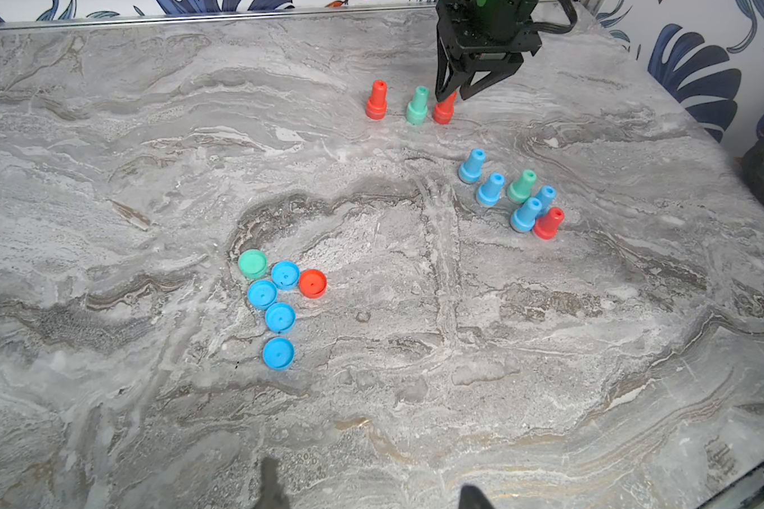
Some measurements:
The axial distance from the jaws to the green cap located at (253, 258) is 27.2 cm.
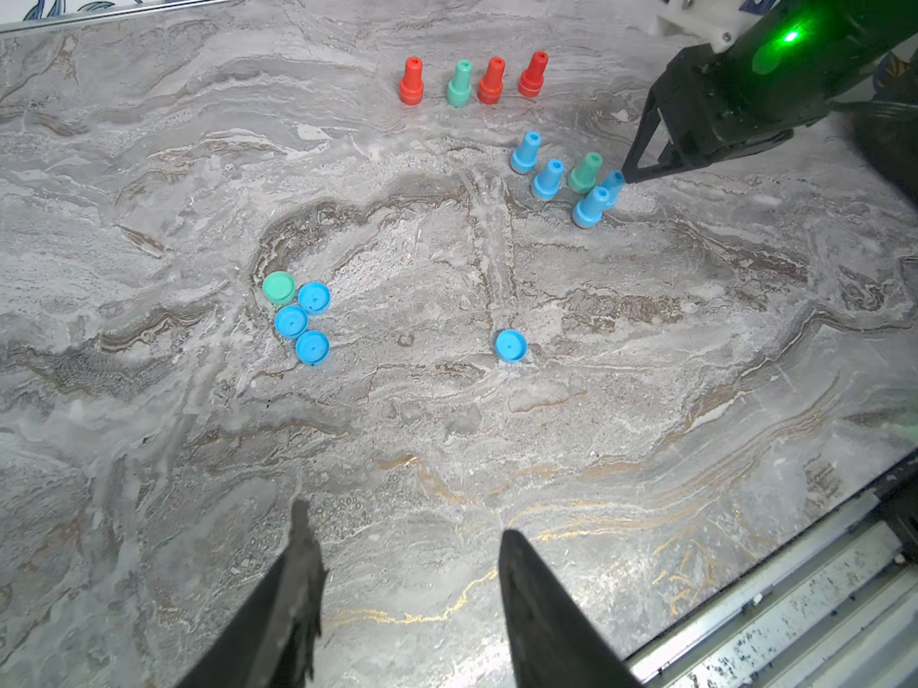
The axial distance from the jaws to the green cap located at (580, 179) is 35.2 cm.
